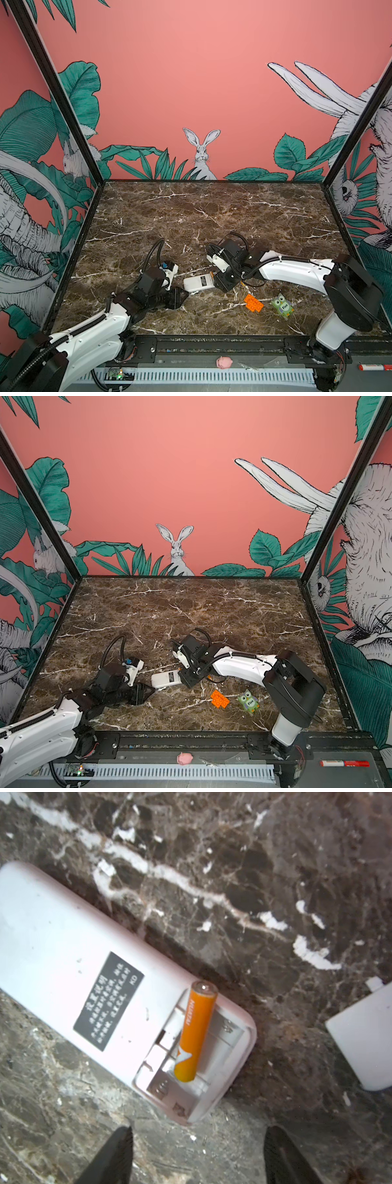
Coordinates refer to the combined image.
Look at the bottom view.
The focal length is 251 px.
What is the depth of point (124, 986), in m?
0.104
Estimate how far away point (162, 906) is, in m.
0.116
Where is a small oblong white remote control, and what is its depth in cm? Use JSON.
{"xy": [57, 959], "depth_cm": 10.8}
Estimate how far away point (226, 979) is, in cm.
11.4
